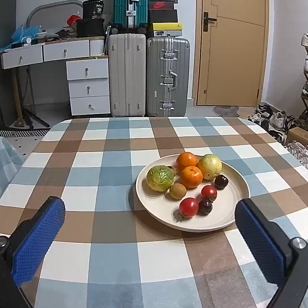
distance from camera to the brown fruit at [177, 191]: 0.373 meters
the checked tablecloth at [121, 263] vs the green-yellow fruit at [160, 178] nearer: the checked tablecloth
true width of the green-yellow fruit at [160, 178]: 0.053 meters
the cream plate at [226, 205] observed depth: 0.359 meters
